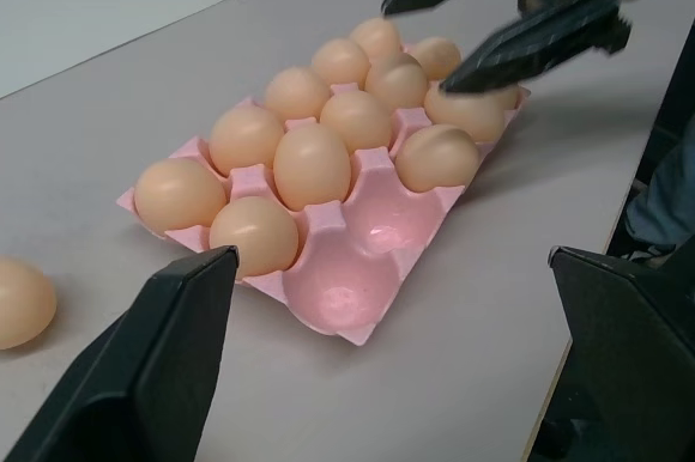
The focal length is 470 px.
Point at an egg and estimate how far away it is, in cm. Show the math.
Position in the image: (10, 295)
Opposite edges: (11, 257), (11, 347)
Span in pixels = 347 − 257 = 90 px
Physical span ≈ 3.6 cm
Distance = focal length × physical span ÷ span in pixels = 470 × 3.6 ÷ 90 = 18.8 cm
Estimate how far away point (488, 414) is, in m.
0.189
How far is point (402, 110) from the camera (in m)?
0.266
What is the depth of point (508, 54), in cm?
19.0
